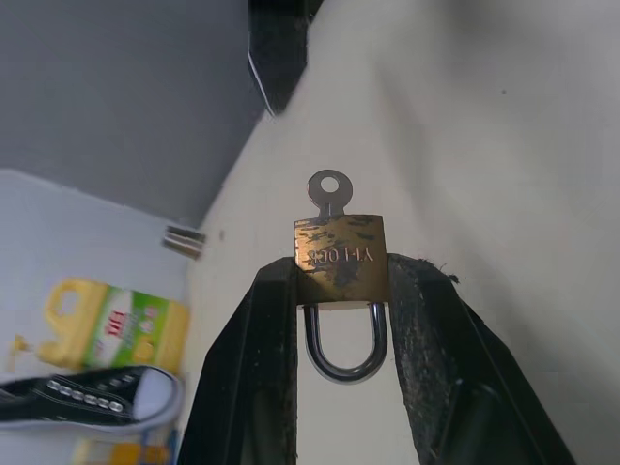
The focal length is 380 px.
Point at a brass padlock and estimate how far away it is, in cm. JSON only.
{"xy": [341, 256], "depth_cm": 9.6}
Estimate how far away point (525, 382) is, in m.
0.061
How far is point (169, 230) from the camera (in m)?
0.746
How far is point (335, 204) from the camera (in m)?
0.112
